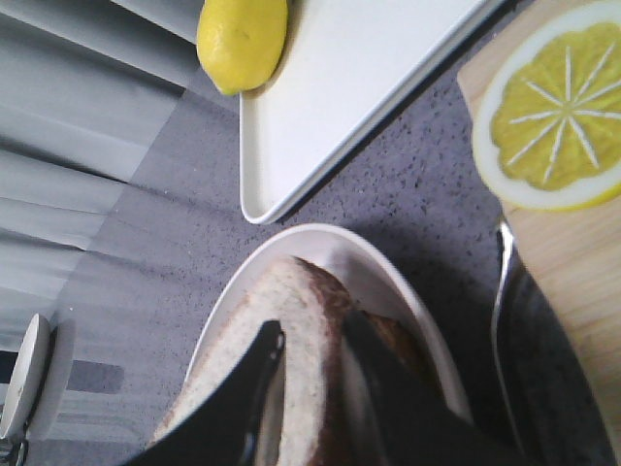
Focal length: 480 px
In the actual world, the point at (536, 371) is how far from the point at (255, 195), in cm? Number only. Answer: 21.4
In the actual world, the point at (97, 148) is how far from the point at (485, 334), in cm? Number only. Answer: 63.8
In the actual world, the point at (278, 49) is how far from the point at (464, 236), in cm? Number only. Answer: 22.6
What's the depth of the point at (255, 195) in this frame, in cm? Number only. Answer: 31.4
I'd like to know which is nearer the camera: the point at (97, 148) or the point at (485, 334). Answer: point at (485, 334)
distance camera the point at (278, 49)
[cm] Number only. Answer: 34.1
